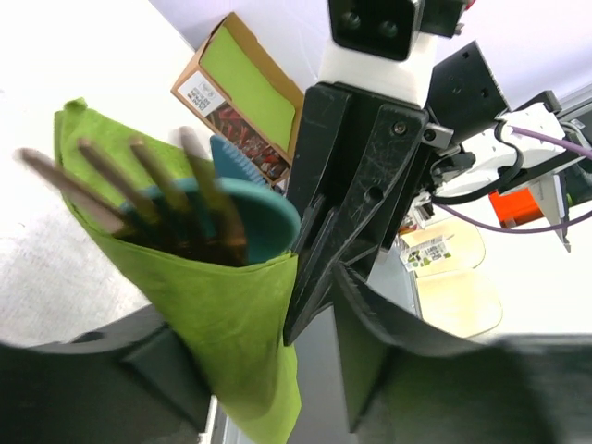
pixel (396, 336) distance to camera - 7.4 cm
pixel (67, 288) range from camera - 28.9 cm
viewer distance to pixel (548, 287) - 216.7 cm
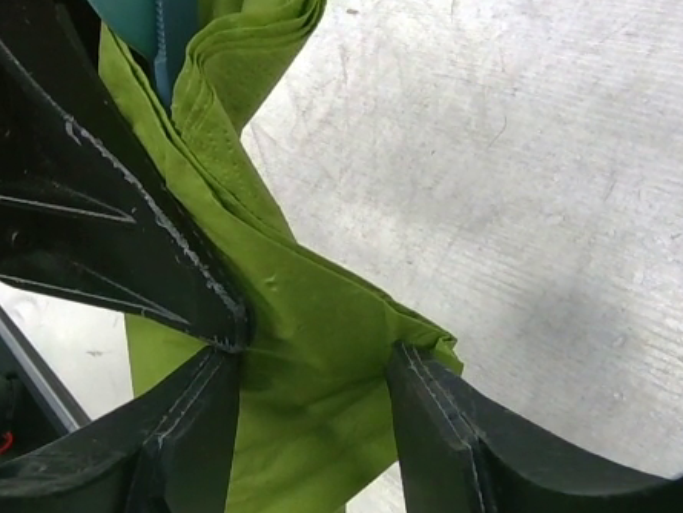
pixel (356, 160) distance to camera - 37.6 cm
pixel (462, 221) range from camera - 32.2 cm
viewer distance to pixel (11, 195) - 14.7 cm
